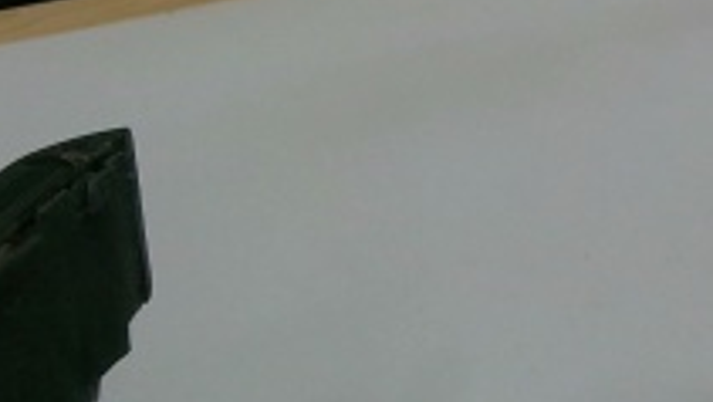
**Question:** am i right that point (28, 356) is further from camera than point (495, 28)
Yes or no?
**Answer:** no

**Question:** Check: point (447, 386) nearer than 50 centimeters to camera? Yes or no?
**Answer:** yes

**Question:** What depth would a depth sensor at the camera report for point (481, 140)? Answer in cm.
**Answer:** 30.4 centimeters

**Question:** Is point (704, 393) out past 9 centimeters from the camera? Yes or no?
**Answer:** yes

